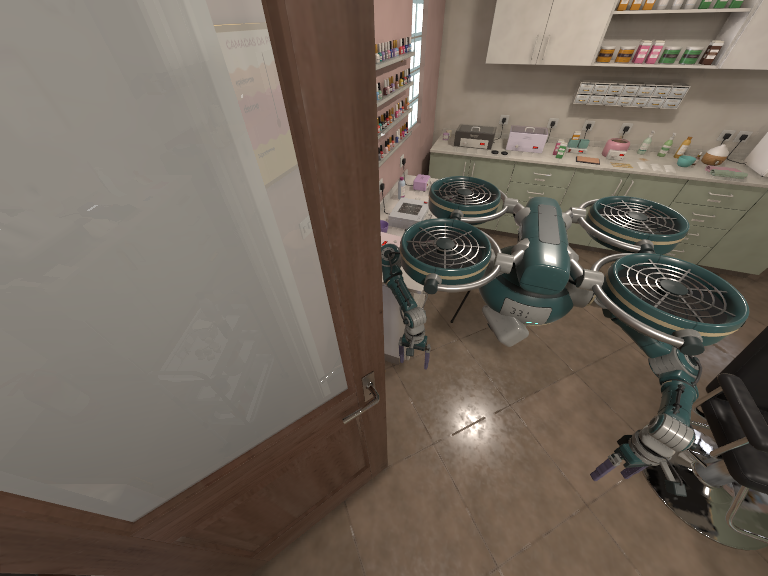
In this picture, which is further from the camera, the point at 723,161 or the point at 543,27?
the point at 723,161

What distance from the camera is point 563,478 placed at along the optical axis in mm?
1539

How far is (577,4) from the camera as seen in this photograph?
6.696 feet

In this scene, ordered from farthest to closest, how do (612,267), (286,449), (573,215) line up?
(573,215) → (286,449) → (612,267)

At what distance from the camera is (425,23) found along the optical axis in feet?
7.087

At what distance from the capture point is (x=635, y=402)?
182.7 cm

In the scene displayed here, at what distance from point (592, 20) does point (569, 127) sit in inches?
32.62

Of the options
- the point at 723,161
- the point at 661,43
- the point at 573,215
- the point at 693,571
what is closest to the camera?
the point at 573,215

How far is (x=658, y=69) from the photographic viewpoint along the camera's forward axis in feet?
7.548

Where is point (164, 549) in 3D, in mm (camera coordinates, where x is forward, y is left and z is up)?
(732, 564, -672)

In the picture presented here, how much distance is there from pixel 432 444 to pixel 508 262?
1.375 metres

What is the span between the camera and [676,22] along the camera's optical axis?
210.9cm

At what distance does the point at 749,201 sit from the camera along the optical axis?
7.304ft

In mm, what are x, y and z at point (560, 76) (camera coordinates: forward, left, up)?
(2529, -1566, 1877)

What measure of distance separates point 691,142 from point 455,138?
203.9 cm

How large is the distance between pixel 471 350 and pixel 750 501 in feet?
4.940

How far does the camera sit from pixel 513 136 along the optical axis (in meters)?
2.630

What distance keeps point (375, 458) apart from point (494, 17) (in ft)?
10.458

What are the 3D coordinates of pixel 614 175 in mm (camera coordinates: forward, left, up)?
(2421, -1958, 956)

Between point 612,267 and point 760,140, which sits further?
point 760,140

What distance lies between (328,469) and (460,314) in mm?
1618

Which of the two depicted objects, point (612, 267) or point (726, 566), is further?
point (726, 566)

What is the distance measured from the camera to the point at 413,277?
0.735 m
